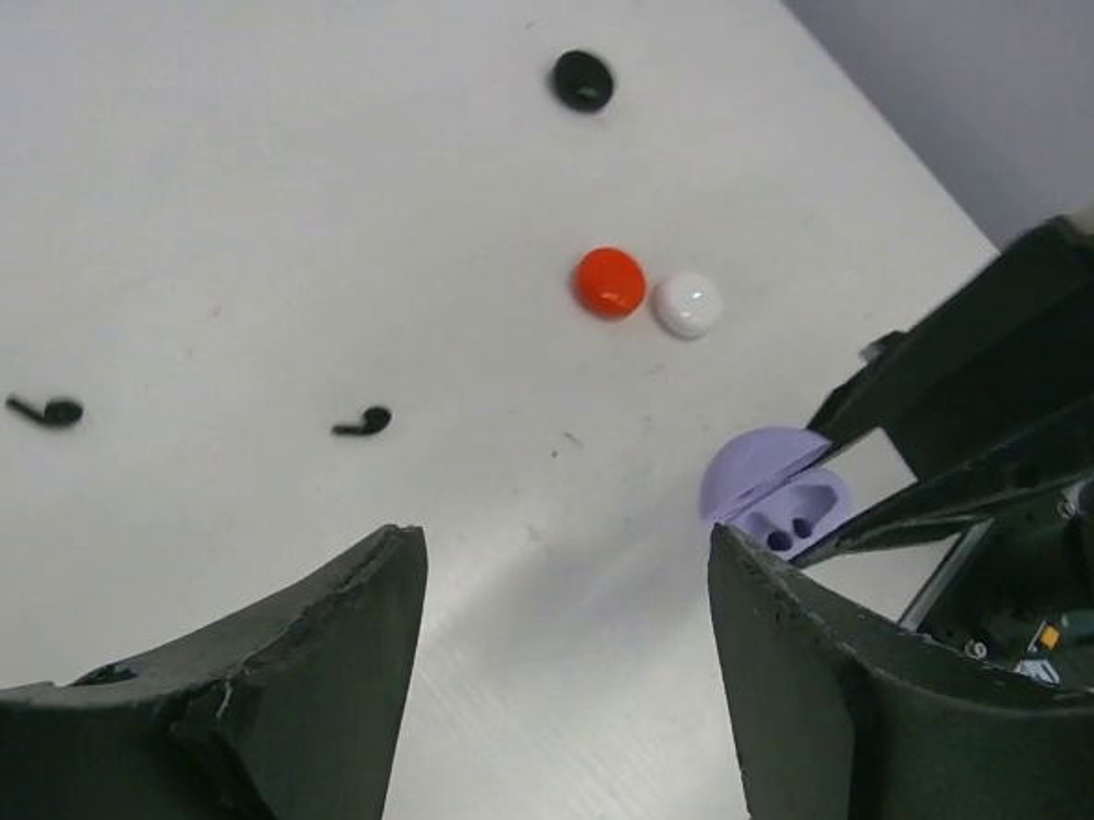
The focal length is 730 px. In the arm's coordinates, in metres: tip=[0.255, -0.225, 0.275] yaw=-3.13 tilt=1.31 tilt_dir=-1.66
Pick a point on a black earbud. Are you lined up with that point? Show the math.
Black earbud: pixel (63, 414)
Where the gripper would land if lowered straight down: (394, 673)
Error right in the picture ≈ -0.175 m
Error up in the picture ≈ 0.112 m
Picture right, in the arm's axes = (cos(yaw), sin(yaw)) = (cos(-3.13), sin(-3.13)) = (-1.000, -0.012)
Picture up, in the arm's axes = (-sin(yaw), cos(yaw)) = (0.012, -1.000)
Move = error right · picture right + error up · picture up = -0.175 · (-1.000, -0.012) + 0.112 · (0.012, -1.000) = (0.176, -0.110) m
Goal = tip + move = (0.255, -0.225) + (0.176, -0.110) = (0.431, -0.335) m
Distance to move = √(0.176² + (-0.110)²) = 0.208 m
Lined up (within 0.02 m)? 0.208 ≥ 0.02, so no
